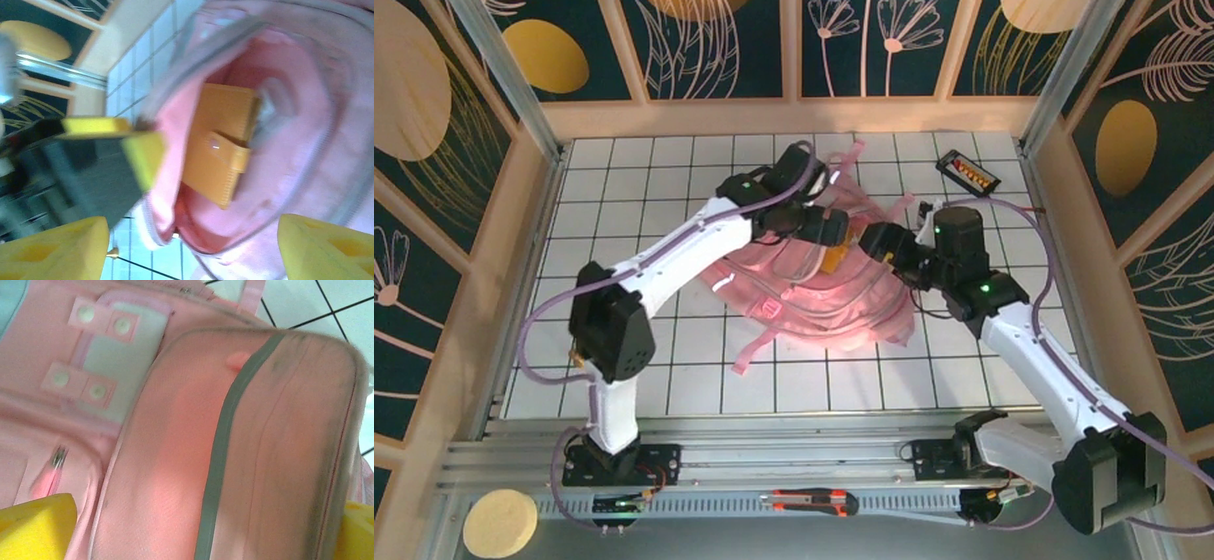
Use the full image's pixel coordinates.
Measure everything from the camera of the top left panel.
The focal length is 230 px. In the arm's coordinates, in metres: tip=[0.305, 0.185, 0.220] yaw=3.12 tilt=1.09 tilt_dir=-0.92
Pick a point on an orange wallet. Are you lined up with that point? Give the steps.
Orange wallet: at (225, 140)
Going straight down, the gripper lands at: (359, 215)
Error right in the image ≈ -0.051 m
Error up in the image ≈ 0.066 m
Image right, in the arm's axes = (cos(yaw), sin(yaw)) = (cos(3.12), sin(3.12)) = (-1.000, 0.022)
Image up, in the arm's axes = (-sin(yaw), cos(yaw)) = (-0.022, -1.000)
Move = error right · image right + error up · image up = -0.051 · (-1.000, 0.022) + 0.066 · (-0.022, -1.000) = (0.050, -0.067) m
Goal = tip + move = (0.305, 0.185) + (0.050, -0.067) = (0.355, 0.118) m
Distance to move = √(0.050² + (-0.067)²) = 0.084 m
Lined up (within 0.02 m)? 0.084 ≥ 0.02, so no
